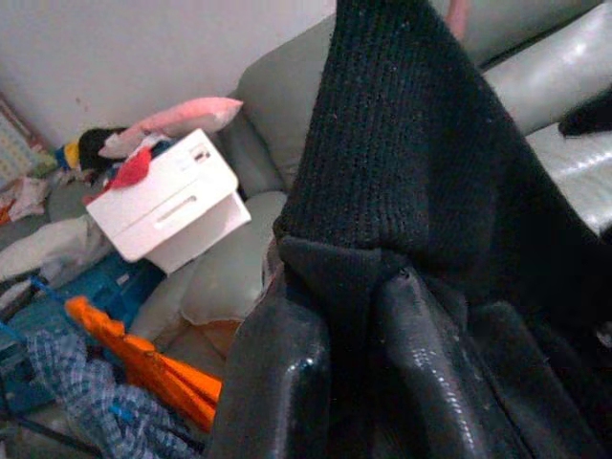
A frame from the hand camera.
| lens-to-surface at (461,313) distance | 10 cm. |
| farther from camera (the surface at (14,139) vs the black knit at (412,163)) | The surface at (14,139). |
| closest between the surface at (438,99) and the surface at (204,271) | The surface at (438,99). |
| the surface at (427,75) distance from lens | 8 cm. |
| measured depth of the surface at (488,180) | 9 cm. |
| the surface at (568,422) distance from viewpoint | 9 cm. |
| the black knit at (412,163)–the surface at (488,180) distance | 3 cm. |
